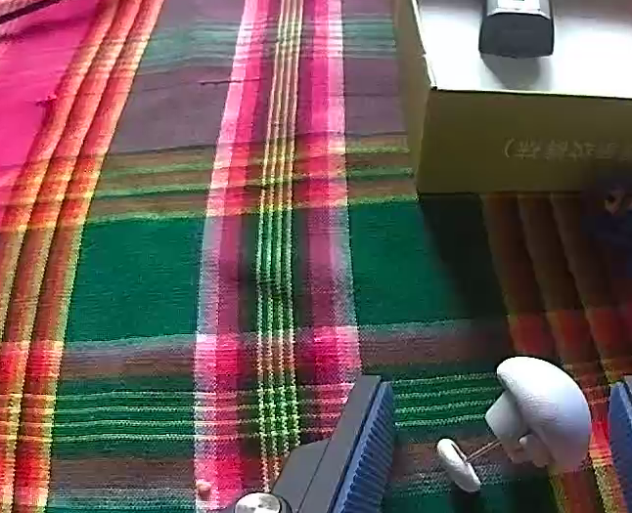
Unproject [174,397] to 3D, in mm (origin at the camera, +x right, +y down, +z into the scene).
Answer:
(-34, 32, 135)

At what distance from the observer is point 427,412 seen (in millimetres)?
129

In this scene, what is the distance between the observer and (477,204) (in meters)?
0.162

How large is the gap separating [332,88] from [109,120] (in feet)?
0.249

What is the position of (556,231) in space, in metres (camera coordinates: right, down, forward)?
(0.065, -0.007, 0.156)

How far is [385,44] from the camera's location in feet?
0.680

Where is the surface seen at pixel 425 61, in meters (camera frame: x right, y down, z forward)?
(0.025, -0.048, 0.142)

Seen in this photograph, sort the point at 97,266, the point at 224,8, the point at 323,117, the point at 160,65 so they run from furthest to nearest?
the point at 224,8 > the point at 160,65 > the point at 323,117 > the point at 97,266

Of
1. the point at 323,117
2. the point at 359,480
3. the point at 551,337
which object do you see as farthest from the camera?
the point at 323,117

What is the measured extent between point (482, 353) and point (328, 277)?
42 mm

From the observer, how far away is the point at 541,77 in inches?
7.57

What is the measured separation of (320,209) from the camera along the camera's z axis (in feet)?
0.538

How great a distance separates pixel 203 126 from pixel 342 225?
0.060 metres

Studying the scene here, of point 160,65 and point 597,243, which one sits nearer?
point 597,243

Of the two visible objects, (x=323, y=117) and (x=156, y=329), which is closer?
(x=156, y=329)

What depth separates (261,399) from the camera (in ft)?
0.439

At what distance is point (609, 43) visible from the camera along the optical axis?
0.206 m

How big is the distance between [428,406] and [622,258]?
6.9 centimetres

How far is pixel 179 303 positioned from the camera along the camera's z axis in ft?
0.492

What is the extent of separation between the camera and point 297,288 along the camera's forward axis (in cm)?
15.0

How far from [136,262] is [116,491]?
0.197 feet

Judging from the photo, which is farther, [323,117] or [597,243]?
[323,117]

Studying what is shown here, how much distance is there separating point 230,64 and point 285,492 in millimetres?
157
